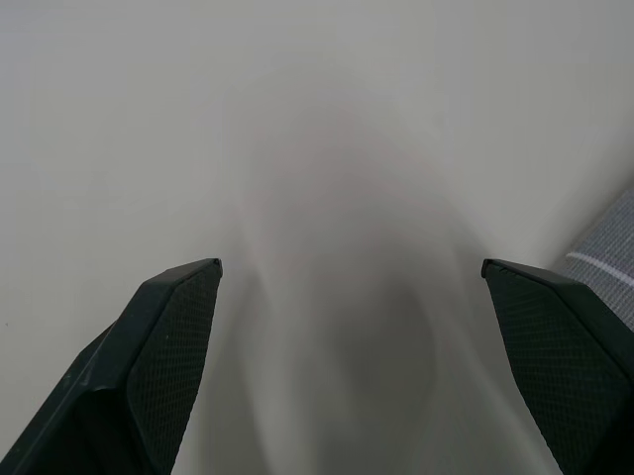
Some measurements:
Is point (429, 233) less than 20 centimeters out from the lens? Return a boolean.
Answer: True
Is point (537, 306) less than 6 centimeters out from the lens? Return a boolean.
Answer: False
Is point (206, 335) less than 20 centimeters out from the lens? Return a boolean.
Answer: True
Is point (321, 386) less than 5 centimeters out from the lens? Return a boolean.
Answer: False
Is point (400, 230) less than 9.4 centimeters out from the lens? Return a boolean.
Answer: False
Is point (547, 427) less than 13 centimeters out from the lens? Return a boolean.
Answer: True
